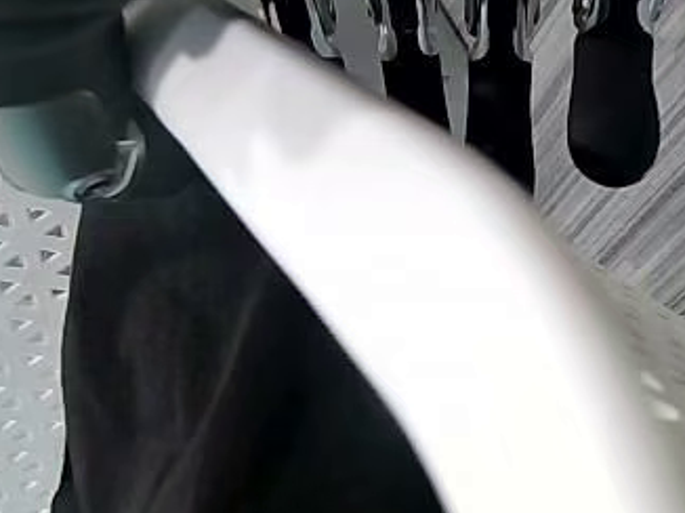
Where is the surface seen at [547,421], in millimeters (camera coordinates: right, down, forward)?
(16, 13, 53)

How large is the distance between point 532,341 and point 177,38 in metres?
0.060

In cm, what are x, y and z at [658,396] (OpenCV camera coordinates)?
(3.4, 1.5, 6.9)

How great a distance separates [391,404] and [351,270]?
0.014 meters

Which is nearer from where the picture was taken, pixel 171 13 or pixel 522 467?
pixel 522 467

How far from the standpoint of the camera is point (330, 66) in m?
0.075

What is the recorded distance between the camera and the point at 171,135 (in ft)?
0.317

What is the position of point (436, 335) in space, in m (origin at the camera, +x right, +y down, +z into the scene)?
(0.008, 0.007, 0.059)

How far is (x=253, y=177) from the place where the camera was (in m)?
0.078

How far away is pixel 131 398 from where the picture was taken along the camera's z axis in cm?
14.1

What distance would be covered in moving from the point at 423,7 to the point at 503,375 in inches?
3.61

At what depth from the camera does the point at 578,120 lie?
11.0 cm

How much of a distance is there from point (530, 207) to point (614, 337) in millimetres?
14

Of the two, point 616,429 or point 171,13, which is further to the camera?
point 171,13

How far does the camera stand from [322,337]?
10.7cm

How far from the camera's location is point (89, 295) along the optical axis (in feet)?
0.491

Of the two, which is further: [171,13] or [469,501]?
[171,13]

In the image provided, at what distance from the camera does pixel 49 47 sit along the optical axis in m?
0.075

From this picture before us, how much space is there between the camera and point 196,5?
0.085 metres

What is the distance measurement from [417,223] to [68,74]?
45 millimetres
